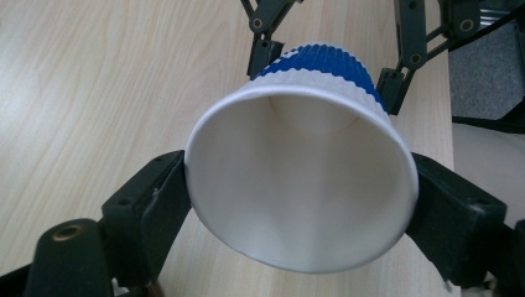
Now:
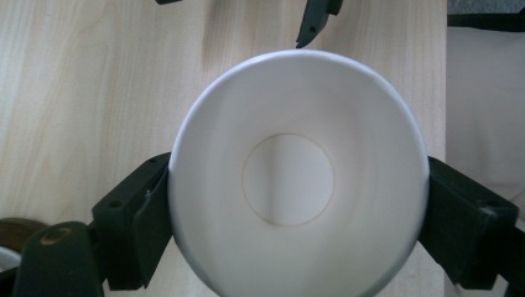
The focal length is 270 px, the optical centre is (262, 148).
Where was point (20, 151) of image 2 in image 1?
hidden
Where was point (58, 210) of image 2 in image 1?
hidden
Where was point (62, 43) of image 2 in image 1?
[168, 119]
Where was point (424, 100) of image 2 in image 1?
hidden
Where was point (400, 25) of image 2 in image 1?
[419, 134]
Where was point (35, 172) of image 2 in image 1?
hidden
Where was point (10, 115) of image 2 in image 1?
[121, 168]
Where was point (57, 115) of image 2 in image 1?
hidden
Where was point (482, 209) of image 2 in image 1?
on the gripper
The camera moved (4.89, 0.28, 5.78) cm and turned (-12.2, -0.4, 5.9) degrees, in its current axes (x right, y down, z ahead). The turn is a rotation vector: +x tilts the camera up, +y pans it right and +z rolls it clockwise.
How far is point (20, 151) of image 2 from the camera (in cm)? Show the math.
In image 1: hidden, so can't triangulate
Depth by eye ≈ 18.2 cm
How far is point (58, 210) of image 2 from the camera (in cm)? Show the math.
In image 1: hidden, so can't triangulate
Depth by eye ≈ 17.5 cm
